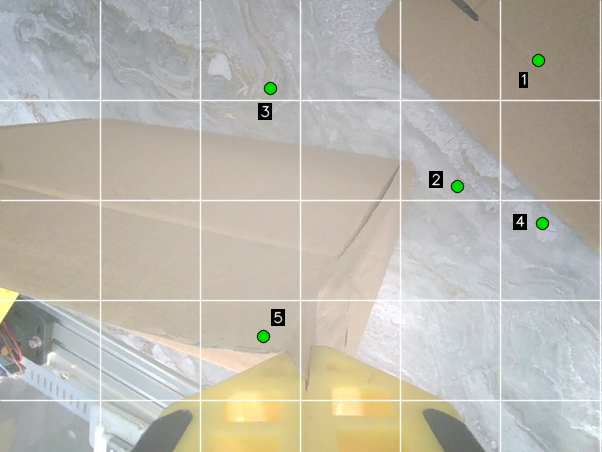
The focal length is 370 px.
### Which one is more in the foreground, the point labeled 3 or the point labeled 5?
point labeled 5

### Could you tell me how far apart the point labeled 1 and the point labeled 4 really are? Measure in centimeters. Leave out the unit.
9.7

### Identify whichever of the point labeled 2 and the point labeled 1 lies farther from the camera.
point labeled 2

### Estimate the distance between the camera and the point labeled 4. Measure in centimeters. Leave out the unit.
23.4

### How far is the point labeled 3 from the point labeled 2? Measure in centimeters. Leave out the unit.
15.0

